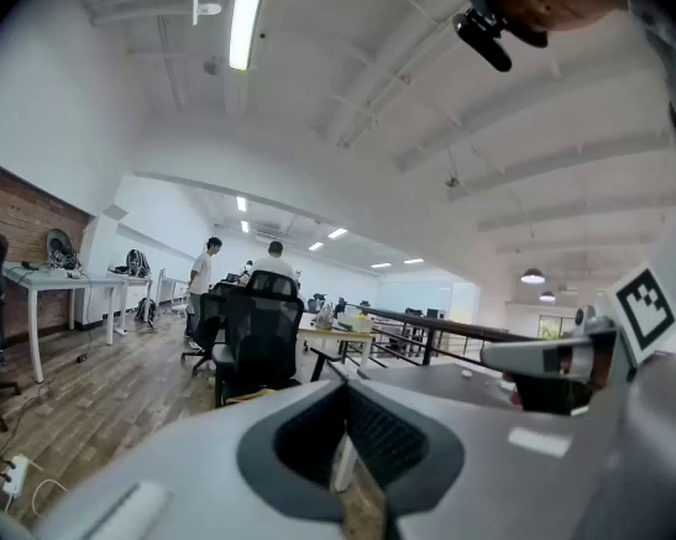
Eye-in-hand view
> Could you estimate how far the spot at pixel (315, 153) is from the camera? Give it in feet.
The camera is 8.6 feet from the spot at pixel (315, 153).
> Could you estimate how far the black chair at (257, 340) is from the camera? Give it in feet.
The camera is 3.4 feet from the black chair at (257, 340).
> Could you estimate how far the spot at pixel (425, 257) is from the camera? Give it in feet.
The camera is 11.7 feet from the spot at pixel (425, 257).
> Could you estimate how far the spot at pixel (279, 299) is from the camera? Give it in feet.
The camera is 4.0 feet from the spot at pixel (279, 299).
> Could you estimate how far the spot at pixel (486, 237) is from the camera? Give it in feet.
The camera is 14.9 feet from the spot at pixel (486, 237).
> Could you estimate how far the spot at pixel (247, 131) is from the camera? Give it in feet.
The camera is 7.3 feet from the spot at pixel (247, 131).
